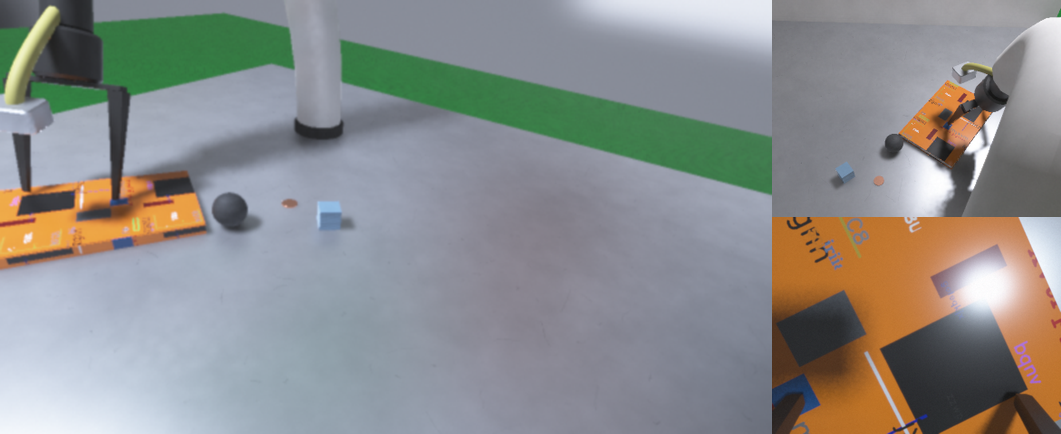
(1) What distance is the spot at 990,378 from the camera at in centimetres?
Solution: Around 10.1 centimetres.
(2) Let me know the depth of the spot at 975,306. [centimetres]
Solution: 9.9 centimetres.
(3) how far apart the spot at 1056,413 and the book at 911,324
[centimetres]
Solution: ~7.7 centimetres
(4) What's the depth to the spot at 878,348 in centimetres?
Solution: Maybe 9.8 centimetres.
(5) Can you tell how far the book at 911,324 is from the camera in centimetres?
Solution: I'd estimate 9.8 centimetres.
